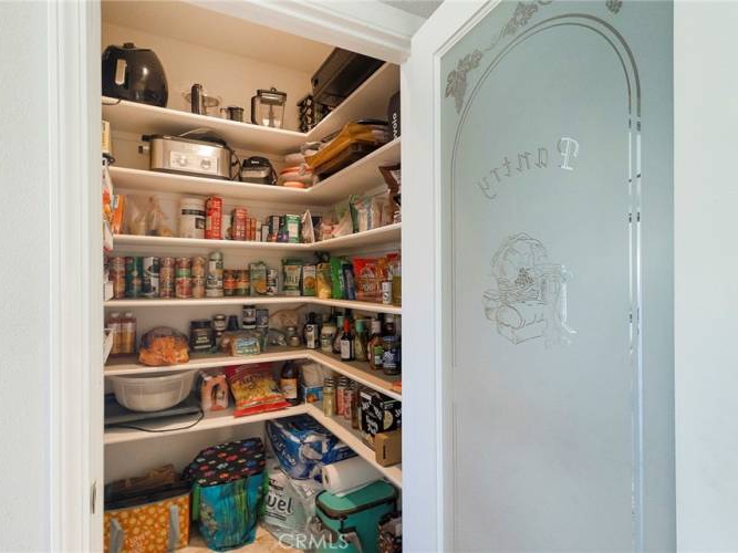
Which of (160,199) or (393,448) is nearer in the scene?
(393,448)

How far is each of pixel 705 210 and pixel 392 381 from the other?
1.17m

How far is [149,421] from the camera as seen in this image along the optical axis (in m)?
1.68

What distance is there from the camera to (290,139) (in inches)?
79.0

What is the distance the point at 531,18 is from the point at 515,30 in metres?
0.04

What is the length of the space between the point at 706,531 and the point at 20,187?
1.14m

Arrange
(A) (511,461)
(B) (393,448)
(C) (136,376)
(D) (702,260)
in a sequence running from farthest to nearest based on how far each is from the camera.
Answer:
1. (C) (136,376)
2. (B) (393,448)
3. (A) (511,461)
4. (D) (702,260)

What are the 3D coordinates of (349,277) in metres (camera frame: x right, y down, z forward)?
(-0.11, 0.00, 1.83)

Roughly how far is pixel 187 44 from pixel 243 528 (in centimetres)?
269

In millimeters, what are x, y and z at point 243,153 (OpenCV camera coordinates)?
(-790, -779, 2122)

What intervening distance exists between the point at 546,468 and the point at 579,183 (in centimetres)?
51

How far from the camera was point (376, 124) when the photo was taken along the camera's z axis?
4.85 feet

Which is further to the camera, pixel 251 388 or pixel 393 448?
pixel 251 388

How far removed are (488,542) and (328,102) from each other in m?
1.83

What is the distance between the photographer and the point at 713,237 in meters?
0.39

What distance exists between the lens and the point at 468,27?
79 centimetres

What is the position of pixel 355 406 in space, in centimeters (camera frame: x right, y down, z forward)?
(-7, 67, 173)

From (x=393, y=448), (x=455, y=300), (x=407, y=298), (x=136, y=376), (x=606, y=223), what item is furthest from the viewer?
(x=136, y=376)

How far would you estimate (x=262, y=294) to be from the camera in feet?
6.82

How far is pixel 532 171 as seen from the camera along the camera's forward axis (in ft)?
2.10

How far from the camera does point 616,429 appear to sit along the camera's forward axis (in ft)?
1.67

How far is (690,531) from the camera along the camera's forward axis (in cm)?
41

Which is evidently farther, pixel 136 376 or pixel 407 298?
pixel 136 376
